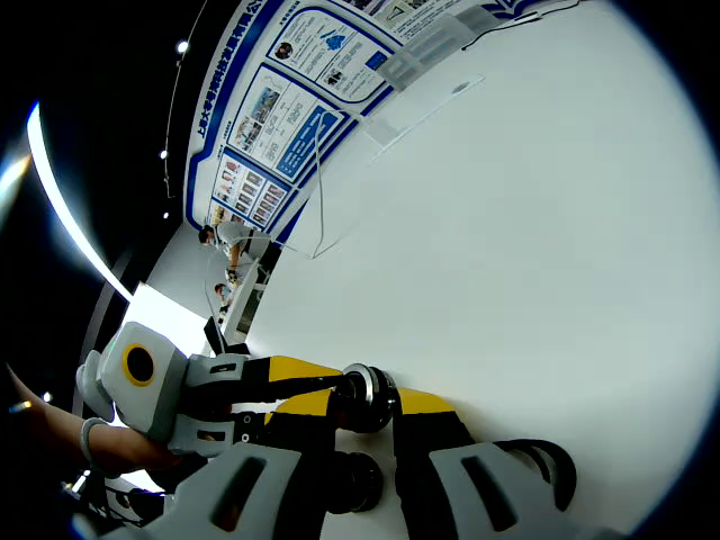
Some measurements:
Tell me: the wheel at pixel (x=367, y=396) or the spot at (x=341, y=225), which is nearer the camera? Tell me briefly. It looks like the wheel at pixel (x=367, y=396) is nearer.
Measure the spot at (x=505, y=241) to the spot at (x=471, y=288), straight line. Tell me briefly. Approximately 3.3 centimetres.
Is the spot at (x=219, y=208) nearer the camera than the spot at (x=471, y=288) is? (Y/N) N
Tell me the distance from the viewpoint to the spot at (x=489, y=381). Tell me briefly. About 8.7 centimetres from the camera.
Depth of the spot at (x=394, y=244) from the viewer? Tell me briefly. Around 21.1 centimetres.
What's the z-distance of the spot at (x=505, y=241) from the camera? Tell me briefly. Looks like 11.5 centimetres.
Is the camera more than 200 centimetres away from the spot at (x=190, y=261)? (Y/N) Y
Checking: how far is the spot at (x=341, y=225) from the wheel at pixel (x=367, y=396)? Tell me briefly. approx 29.6 centimetres
